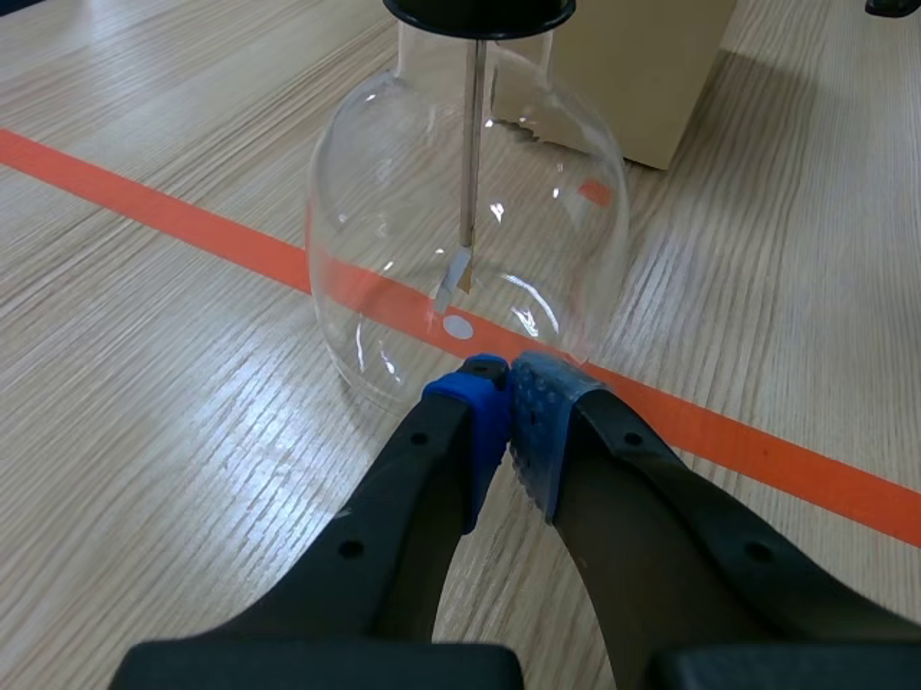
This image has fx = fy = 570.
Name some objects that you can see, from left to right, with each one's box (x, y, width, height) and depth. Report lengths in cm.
red tape strip: [0, 129, 921, 417]; 17.8 cm
cardboard box: [492, 0, 243, 170]; 25.2 cm

